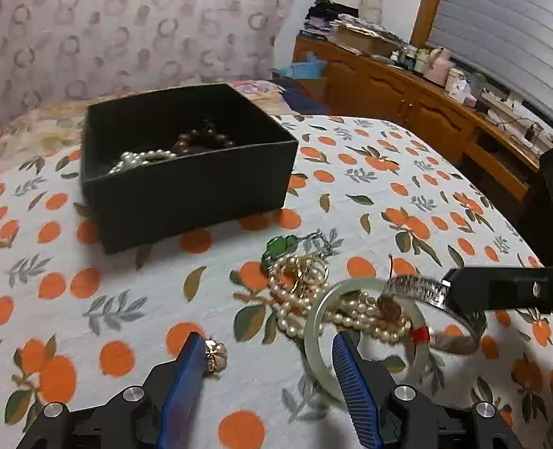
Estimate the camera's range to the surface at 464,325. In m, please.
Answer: 0.099m
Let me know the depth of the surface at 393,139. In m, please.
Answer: 0.378m
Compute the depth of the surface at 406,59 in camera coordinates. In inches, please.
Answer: 59.9in
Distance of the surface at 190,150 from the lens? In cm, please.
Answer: 23.7cm
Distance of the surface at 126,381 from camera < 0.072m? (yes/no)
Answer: No
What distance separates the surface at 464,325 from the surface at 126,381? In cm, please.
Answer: 15.6cm
